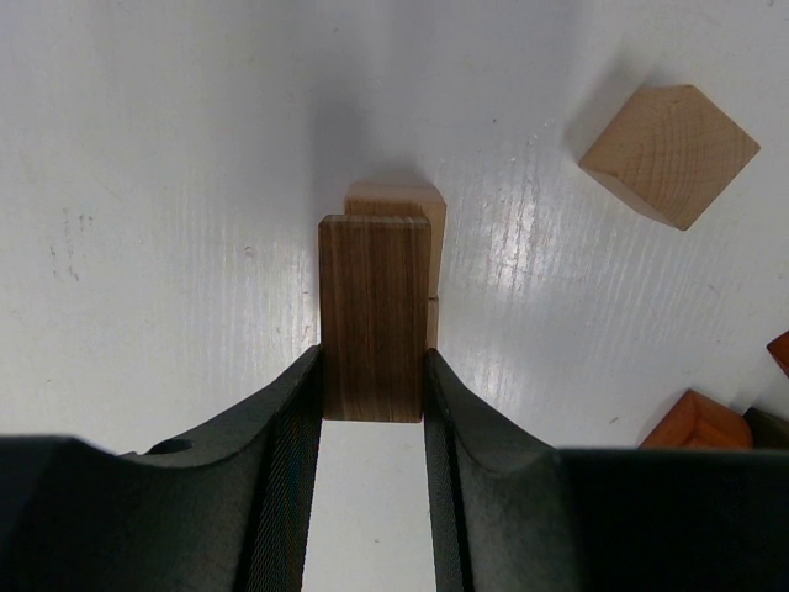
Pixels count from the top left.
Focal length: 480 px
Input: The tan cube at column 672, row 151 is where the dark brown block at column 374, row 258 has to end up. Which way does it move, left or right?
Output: right
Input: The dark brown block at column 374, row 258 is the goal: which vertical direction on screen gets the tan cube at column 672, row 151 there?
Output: down
